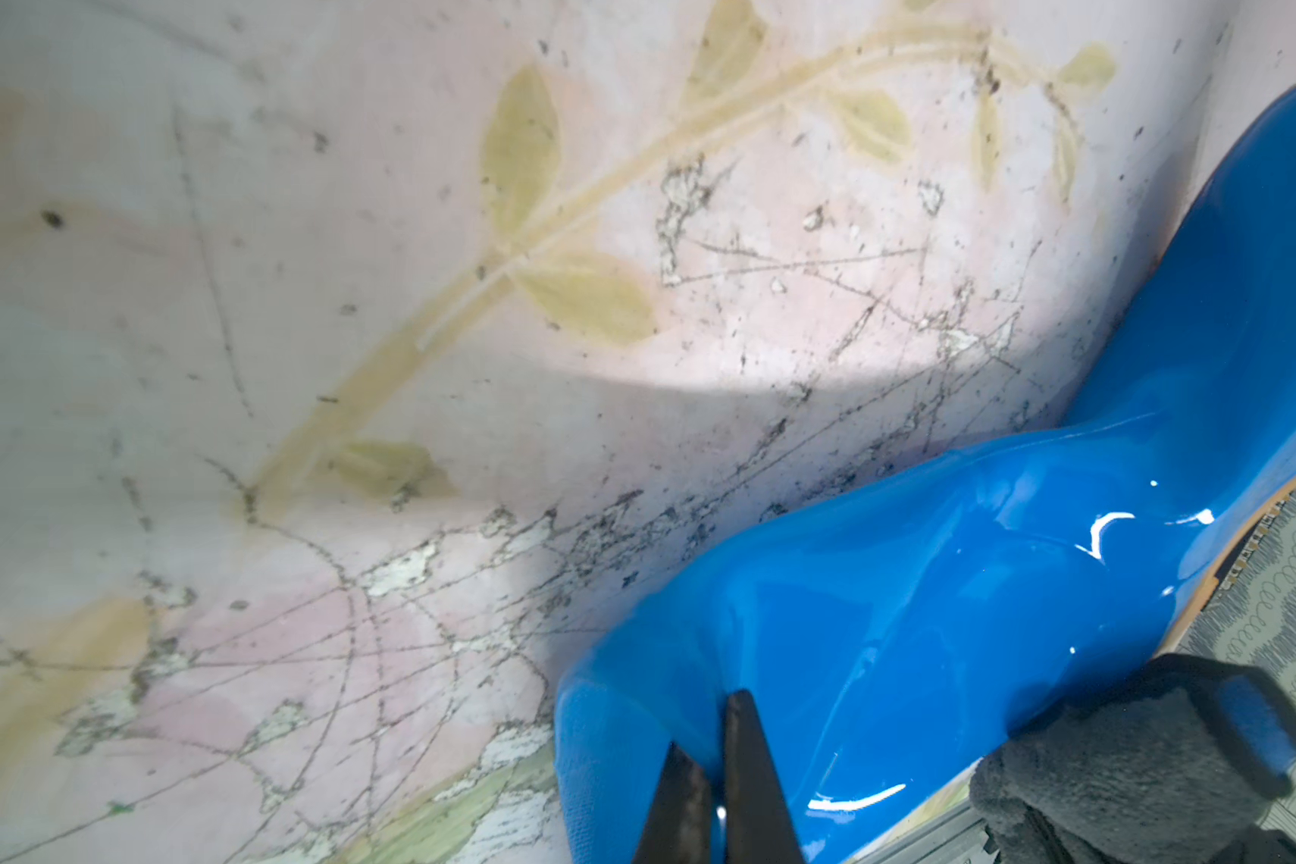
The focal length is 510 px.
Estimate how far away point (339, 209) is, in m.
0.078
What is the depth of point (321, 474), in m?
0.090
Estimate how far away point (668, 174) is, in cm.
10.1
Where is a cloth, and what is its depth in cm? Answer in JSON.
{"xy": [1139, 775], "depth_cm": 19.3}
